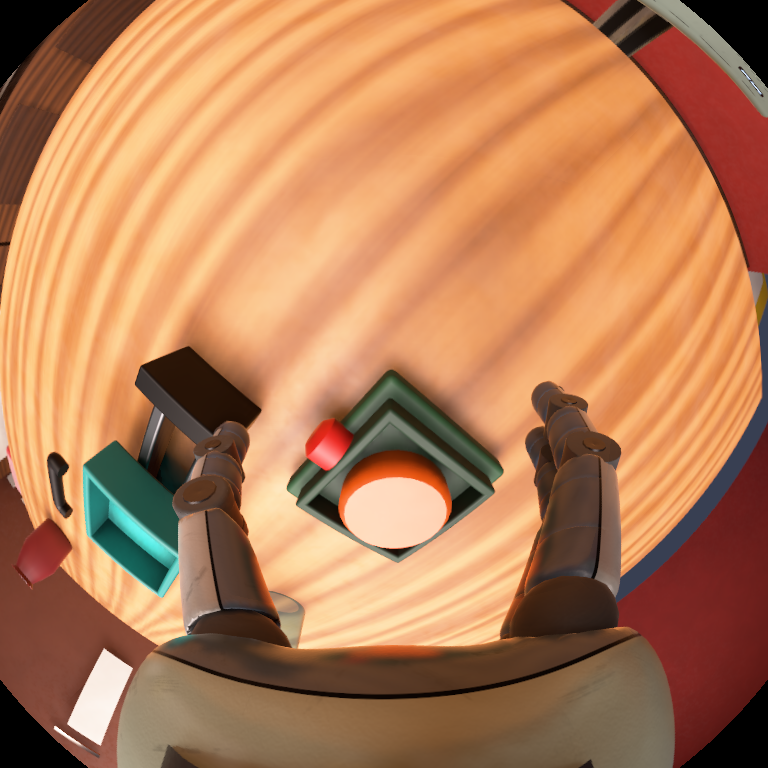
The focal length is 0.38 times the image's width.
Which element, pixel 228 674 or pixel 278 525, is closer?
pixel 228 674

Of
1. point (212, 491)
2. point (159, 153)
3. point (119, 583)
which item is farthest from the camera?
point (119, 583)

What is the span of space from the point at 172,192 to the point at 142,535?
0.945 feet

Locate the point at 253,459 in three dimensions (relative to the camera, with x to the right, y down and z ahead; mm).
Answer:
(-95, 55, 194)

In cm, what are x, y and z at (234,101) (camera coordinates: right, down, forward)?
(-10.0, -18.9, 11.0)

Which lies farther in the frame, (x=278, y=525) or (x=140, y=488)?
(x=278, y=525)

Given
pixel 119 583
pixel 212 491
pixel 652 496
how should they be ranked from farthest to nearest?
1. pixel 119 583
2. pixel 652 496
3. pixel 212 491

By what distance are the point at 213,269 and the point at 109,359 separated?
0.137 meters

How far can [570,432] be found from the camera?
76 millimetres

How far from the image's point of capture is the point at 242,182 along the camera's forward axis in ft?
0.437

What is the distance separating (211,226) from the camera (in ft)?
0.465

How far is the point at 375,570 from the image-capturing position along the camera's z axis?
23.4 cm

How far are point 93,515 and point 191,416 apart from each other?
18.0 centimetres

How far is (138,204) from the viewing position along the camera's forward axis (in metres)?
0.131

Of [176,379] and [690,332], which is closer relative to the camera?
[176,379]

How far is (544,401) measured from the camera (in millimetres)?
107

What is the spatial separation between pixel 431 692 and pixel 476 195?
0.190m

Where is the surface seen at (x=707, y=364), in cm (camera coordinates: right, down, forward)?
(33.3, -2.0, 16.6)

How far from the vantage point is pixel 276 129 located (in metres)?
0.122

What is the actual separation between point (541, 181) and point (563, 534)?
188 millimetres

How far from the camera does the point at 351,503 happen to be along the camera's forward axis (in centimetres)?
15.5

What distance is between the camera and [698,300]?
0.147 m

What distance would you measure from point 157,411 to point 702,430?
524 millimetres
